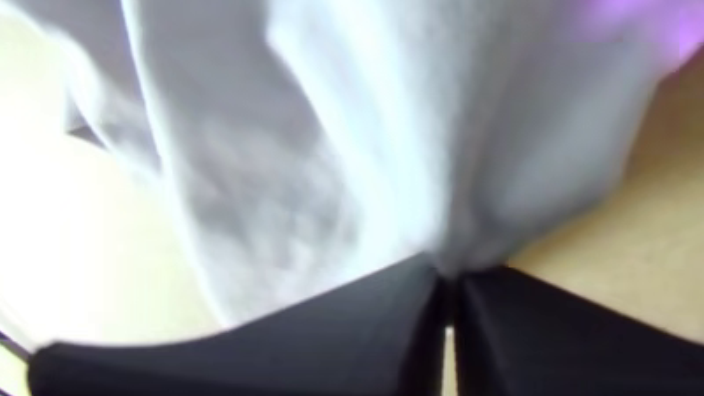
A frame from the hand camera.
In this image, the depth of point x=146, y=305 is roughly twenty-three centimetres.
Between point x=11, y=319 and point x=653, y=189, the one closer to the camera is point x=653, y=189.
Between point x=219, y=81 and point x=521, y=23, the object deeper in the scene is point x=219, y=81.
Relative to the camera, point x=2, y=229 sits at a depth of twenty-seven centimetres.
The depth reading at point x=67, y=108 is twenty centimetres.
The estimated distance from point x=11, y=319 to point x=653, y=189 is thirty-five centimetres.
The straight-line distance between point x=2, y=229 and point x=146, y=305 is eleven centimetres.
